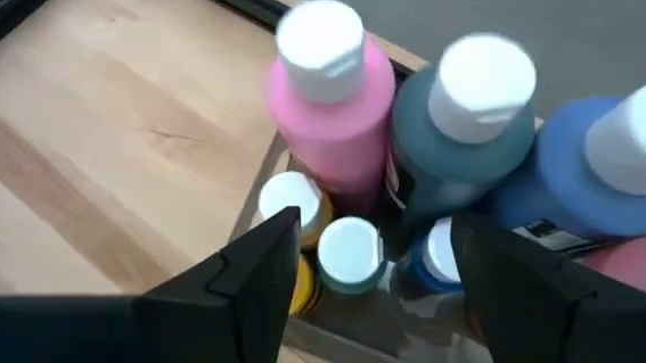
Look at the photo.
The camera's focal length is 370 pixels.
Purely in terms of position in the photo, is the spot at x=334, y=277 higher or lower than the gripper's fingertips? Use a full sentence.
The spot at x=334, y=277 is lower in the photo.
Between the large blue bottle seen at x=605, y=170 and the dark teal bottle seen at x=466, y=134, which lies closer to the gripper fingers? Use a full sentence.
Of the large blue bottle seen at x=605, y=170 and the dark teal bottle seen at x=466, y=134, the one closer to the gripper's fingertips is the dark teal bottle.
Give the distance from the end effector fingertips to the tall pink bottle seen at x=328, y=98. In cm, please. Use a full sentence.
The separation between the fingertips and the tall pink bottle seen at x=328, y=98 measures 4.6 centimetres.
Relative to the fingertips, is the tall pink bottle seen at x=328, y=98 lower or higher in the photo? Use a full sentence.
In the photo, the tall pink bottle seen at x=328, y=98 appears higher than the fingertips.
